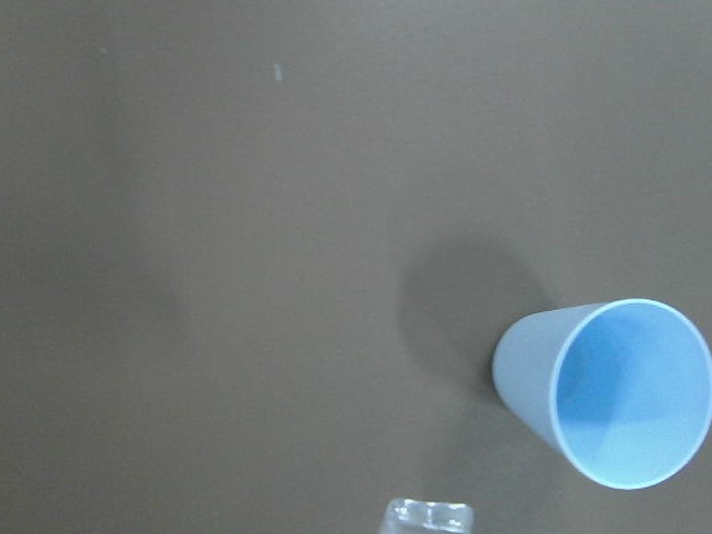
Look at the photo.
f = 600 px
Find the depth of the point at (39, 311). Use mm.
278 millimeters
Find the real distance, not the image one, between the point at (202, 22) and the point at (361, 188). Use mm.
110 millimeters
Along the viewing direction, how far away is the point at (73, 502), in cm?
27.8 centimeters
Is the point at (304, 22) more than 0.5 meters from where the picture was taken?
no
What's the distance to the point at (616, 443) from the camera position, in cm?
27.9 centimeters
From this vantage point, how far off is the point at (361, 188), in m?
0.306 meters
